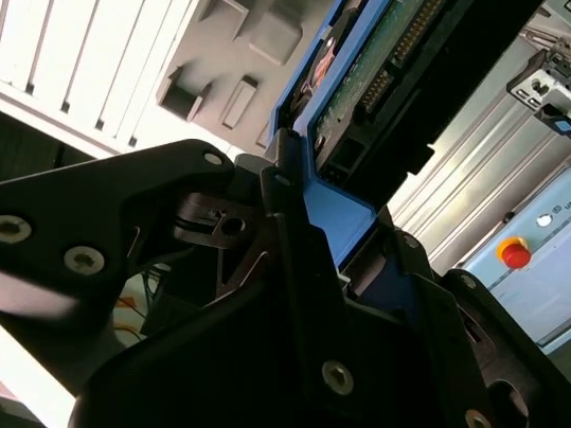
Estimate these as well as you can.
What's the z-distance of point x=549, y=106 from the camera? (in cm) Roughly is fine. 31 centimetres.
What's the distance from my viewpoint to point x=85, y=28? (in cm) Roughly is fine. 42 centimetres.
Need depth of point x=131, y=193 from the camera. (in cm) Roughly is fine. 9 centimetres.
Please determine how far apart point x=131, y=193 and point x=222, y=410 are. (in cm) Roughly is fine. 5 centimetres.
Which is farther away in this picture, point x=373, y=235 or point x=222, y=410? Point x=373, y=235.
